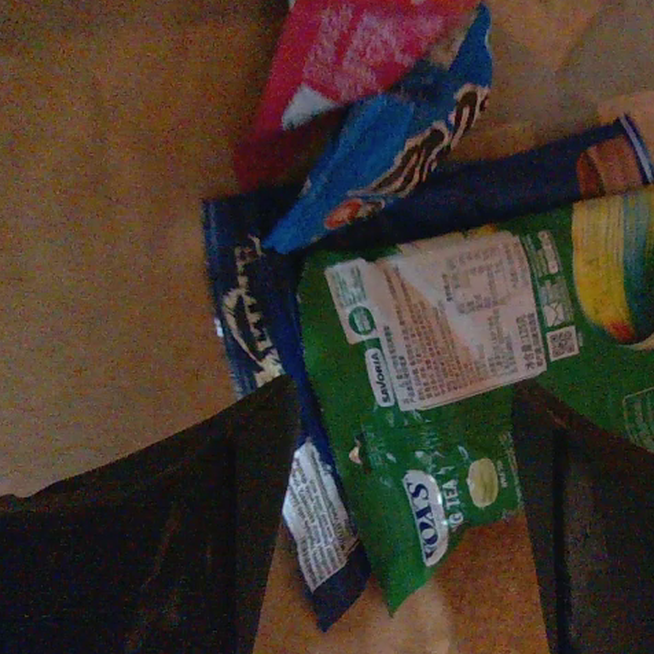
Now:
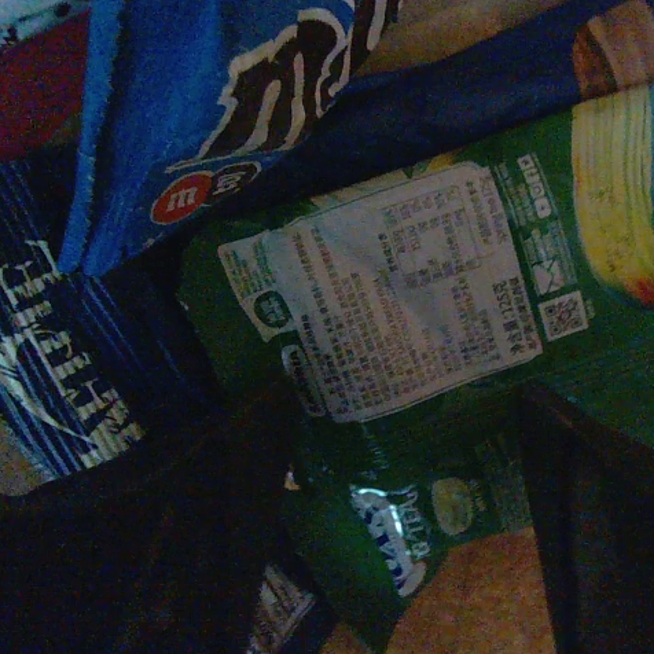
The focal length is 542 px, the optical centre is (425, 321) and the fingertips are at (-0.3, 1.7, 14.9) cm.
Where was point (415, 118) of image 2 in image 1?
[470, 198]
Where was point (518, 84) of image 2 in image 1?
[539, 183]
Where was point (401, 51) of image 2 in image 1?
[468, 152]
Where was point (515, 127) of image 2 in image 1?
[536, 211]
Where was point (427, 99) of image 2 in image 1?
[480, 187]
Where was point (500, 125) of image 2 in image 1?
[526, 209]
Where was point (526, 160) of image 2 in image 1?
[543, 234]
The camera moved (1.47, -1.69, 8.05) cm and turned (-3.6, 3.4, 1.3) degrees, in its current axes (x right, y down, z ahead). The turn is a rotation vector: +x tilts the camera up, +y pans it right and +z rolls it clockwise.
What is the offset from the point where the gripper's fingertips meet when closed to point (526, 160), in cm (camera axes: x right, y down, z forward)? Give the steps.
Same point in image 1: (543, 234)
Lens distortion: too large to triangulate
Estimated depth ≈ 13.0 cm
Right of the camera = (x - centre x) · depth / focal length = (526 - 425) · 13.0 / 542 = 2.4 cm
Down from the camera = (y - centre y) · depth / focal length = (160 - 321) · 13.0 / 542 = -3.9 cm
From the fingertips = (right, down, depth) - fingertips = (2.4, -3.9, 13.0) - (-0.3, 1.7, 14.9) = (2.7, -5.6, -1.9) cm
Would closing now pinch that exact spot? no
